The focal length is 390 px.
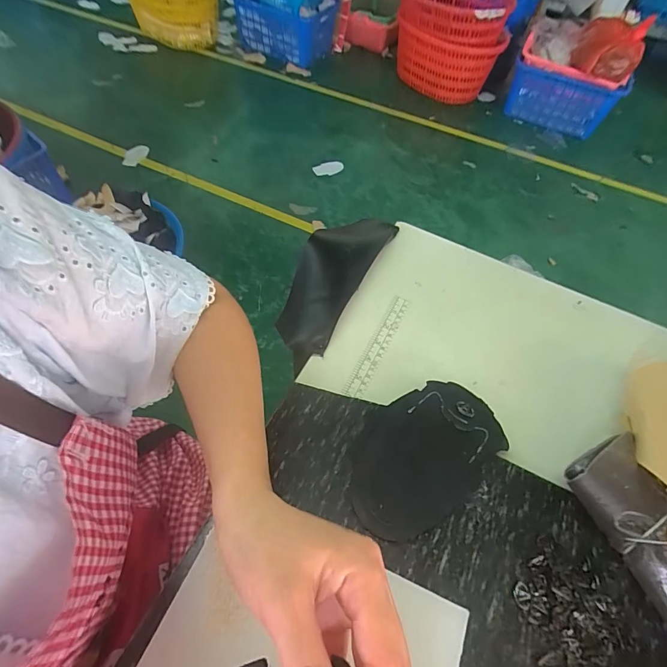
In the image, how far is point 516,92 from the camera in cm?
206.8

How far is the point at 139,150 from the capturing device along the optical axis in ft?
5.186

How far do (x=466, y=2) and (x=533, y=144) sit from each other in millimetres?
895

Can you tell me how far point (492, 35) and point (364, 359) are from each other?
7.705 feet

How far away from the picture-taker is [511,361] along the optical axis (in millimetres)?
442

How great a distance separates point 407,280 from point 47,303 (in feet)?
1.259

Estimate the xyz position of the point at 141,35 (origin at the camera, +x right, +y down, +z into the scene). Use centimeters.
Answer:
(-89.0, -138.3, 182.0)

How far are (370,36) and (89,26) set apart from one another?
1353 millimetres

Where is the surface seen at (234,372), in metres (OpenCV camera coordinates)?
(-0.077, 0.030, 0.304)

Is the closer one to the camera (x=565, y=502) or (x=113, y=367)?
(x=113, y=367)

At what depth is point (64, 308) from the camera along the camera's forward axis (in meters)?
0.217

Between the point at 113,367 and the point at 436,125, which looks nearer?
the point at 113,367

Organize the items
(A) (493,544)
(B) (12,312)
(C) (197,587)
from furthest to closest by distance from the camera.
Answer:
(A) (493,544) > (C) (197,587) > (B) (12,312)

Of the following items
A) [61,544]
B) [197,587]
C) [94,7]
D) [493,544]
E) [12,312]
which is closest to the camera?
[12,312]

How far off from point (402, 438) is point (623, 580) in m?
0.207

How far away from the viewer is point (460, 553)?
1.057 ft

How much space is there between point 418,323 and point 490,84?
232.5 centimetres

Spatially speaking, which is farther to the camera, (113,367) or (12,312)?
(113,367)

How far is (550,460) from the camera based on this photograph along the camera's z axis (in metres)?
0.395

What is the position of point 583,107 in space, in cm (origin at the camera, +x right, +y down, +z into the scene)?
(130.0, -117.8, 203.8)

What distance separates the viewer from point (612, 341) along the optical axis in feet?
1.534

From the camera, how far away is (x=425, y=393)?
392mm

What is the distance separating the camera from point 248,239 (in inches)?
54.55
